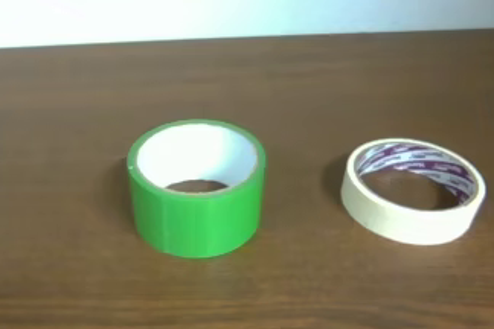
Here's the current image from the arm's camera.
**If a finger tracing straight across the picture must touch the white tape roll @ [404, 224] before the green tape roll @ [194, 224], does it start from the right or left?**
right

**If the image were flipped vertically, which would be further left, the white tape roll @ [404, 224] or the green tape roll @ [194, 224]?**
the green tape roll

